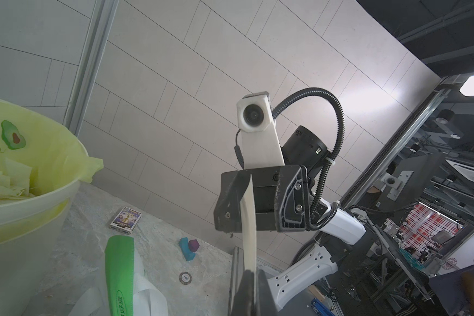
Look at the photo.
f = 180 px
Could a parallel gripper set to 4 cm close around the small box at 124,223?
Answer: no
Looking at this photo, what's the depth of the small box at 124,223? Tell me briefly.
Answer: The small box at 124,223 sits 0.572 m from the camera.
